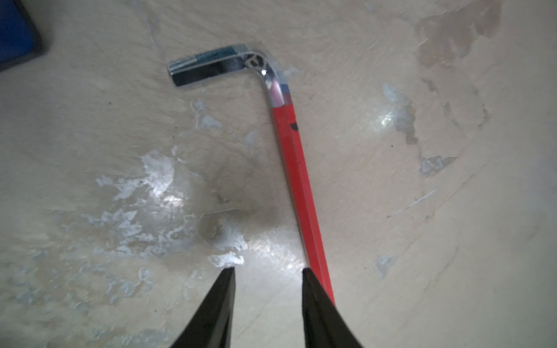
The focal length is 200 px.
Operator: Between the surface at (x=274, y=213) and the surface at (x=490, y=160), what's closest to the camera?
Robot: the surface at (x=274, y=213)
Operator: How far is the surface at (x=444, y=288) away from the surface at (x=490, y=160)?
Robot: ~9.5 cm
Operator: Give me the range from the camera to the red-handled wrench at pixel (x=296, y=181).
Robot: ~10.4 cm
